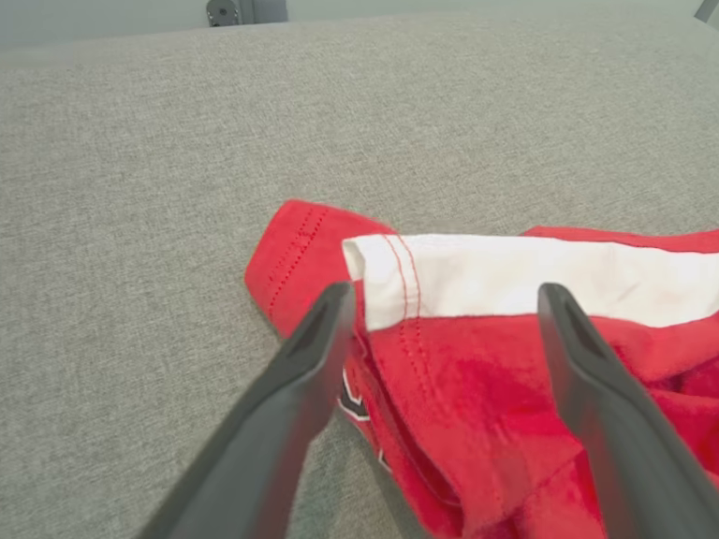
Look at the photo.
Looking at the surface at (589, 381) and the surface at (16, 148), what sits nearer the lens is the surface at (589, 381).
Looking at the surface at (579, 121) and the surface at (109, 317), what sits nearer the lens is the surface at (109, 317).
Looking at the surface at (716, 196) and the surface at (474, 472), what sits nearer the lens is the surface at (474, 472).
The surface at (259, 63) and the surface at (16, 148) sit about 0.136 m from each other.
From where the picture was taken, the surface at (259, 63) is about 0.294 m away.
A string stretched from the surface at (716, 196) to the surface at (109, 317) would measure 0.332 m.
